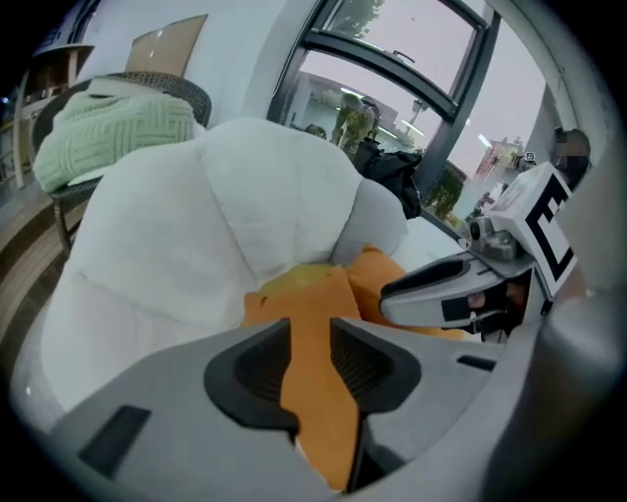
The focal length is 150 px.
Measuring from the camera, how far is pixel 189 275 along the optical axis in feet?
0.578

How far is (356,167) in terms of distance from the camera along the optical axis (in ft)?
1.793

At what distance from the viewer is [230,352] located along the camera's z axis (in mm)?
58

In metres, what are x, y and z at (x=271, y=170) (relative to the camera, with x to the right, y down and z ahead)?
(-0.088, -0.169, 0.293)

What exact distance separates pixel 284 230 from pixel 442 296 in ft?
1.064

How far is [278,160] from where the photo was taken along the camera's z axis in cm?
30.1

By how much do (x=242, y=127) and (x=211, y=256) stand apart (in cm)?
27.1

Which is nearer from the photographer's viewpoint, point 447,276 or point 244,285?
point 447,276

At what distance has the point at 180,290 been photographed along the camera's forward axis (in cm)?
16.3

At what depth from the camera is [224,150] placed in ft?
0.740

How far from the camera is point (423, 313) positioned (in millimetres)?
97

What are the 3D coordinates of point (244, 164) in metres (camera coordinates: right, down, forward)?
(-0.133, -0.164, 0.253)

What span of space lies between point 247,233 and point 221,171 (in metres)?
0.132

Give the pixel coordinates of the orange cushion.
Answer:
[313,305]

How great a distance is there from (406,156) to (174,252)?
0.795 meters

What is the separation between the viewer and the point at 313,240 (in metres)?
0.415

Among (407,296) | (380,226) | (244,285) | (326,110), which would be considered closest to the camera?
(407,296)

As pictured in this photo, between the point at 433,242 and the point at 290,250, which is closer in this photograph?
the point at 290,250
